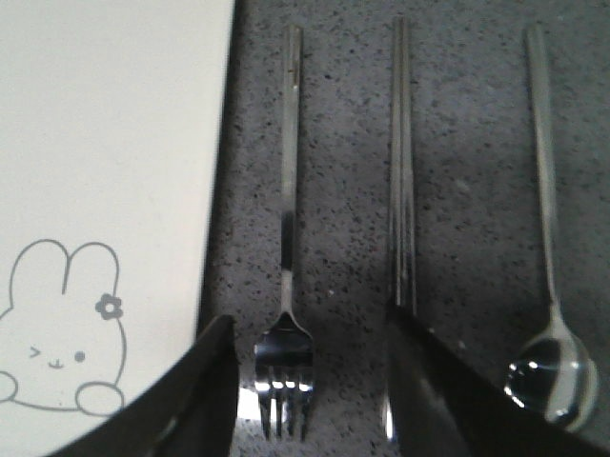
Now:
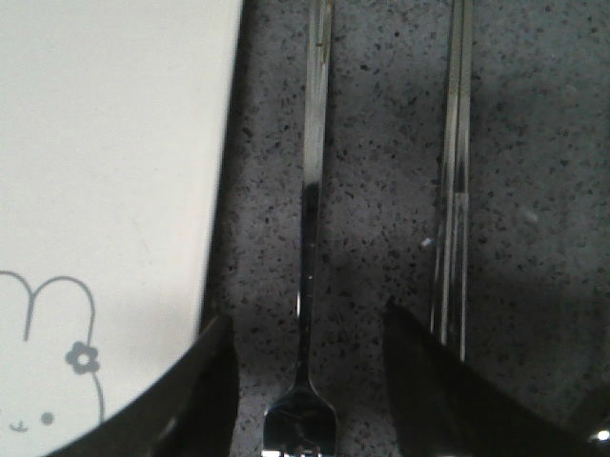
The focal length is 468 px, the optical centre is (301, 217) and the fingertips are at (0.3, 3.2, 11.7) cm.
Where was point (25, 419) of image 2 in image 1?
[61, 358]
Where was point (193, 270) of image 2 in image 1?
[198, 236]
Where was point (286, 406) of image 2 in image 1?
[272, 334]
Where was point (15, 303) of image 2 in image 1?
[55, 264]
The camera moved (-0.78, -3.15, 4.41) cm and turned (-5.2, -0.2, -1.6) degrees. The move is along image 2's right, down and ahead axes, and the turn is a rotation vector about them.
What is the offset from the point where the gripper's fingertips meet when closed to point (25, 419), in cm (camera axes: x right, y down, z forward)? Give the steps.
Match in image 1: (61, 358)
Lens distortion: small
With the camera's turn undone = (61, 358) rotated by (5.2, 0.2, 1.6) degrees = (65, 306)
Disparity in y = 306 − 419 = -113 px
Pixels from centre = 306 − 217 = 89 px
Depth = (focal length × move down − pixels from centre × move ahead) / disparity = (468 × (-3.15) − 89 × 4.41) / (-113) = (-1474.2 − 392.49) / (-113) = -1866.69 / (-113) = 16.5 cm
Right of the camera = (x − centre x) × depth / focal length = (25 − 301) × 16.5 / 468 = -9.7 cm
Down from the camera = (y − centre y) × depth / focal length = (419 − 217) × 16.5 / 468 = 7.1 cm
Offset = (right, down, depth) − fingertips = (-9.7, 7.1, 16.5) − (0.3, 3.2, 11.7) = (-10.0, 3.9, 4.8) cm
Between the fingers? no
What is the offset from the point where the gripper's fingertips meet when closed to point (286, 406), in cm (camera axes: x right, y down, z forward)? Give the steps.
Match in image 1: (272, 334)
Lens distortion: small
With the camera's turn undone = (272, 334) rotated by (5.2, 0.2, 1.6) degrees = (272, 289)
Disparity in y = 289 − 406 = -117 px
Pixels from centre = 289 − 217 = 72 px
Depth = (focal length × move down − pixels from centre × move ahead) / disparity = (468 × (-3.15) − 72 × 4.41) / (-117) = (-1474.2 − 317.52) / (-117) = -1791.72 / (-117) = 15.3 cm
Right of the camera = (x − centre x) × depth / focal length = (286 − 301) × 15.3 / 468 = -0.5 cm
Down from the camera = (y − centre y) × depth / focal length = (406 − 217) × 15.3 / 468 = 6.2 cm
Offset = (right, down, depth) − fingertips = (-0.5, 6.2, 15.3) − (0.3, 3.2, 11.7) = (-0.8, 3.0, 3.6) cm
Between the fingers? no
